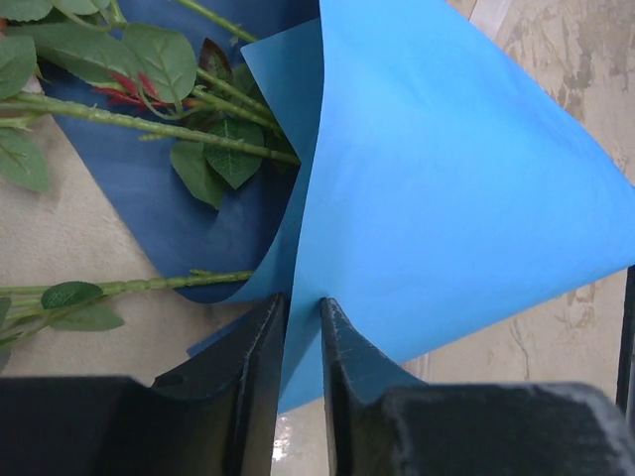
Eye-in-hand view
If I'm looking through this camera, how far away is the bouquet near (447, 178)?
15.3 cm

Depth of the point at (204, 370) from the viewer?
7.9 cm

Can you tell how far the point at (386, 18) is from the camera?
14.1 cm

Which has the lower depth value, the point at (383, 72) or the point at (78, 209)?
the point at (383, 72)

